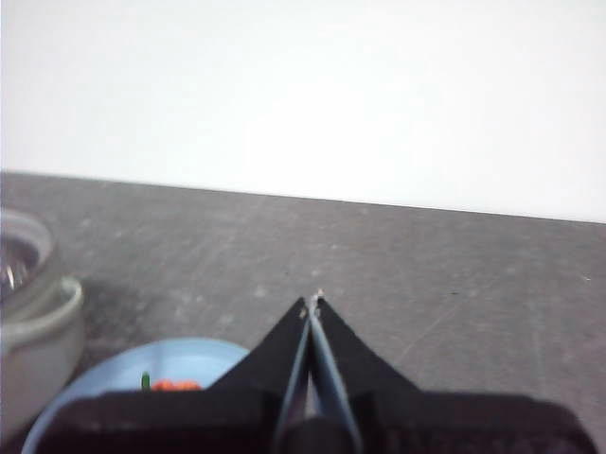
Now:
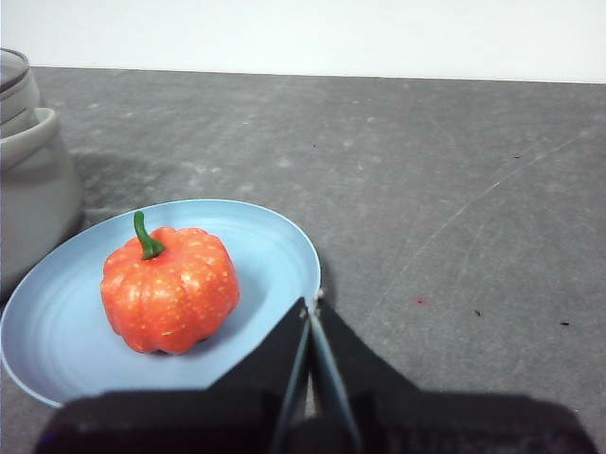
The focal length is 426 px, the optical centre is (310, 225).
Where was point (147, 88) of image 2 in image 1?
[135, 204]
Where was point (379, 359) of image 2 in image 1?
on the gripper
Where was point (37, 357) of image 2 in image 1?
out of view
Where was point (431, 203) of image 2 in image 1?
[384, 340]
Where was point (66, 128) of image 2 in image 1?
[60, 247]
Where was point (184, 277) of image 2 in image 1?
hidden
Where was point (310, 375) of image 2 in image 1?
on the gripper
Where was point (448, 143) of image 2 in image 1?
[399, 275]
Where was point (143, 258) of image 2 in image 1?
hidden
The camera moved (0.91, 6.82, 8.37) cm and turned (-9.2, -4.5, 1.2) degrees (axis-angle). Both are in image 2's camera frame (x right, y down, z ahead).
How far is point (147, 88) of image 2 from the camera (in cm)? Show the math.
In image 1: (135, 204)
Lens distortion: small
Without the rotation = (135, 204) rotated by (9.2, 4.5, -1.2) degrees = (169, 139)
Disparity in y = 139 − 88 = 51 px
Pixels from centre = 139 − 225 = -86 px
Depth = (focal length × move down − pixels from centre × move ahead) / disparity = (426 × 6.82 − (-86) × 8.37) / 51 = (2905.32 − (-719.82)) / 51 = 3625.14 / 51 = 71.1 cm
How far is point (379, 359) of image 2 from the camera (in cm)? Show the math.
In image 1: it moves with the camera, so can't triangulate
Depth by eye ≈ 9.2 cm
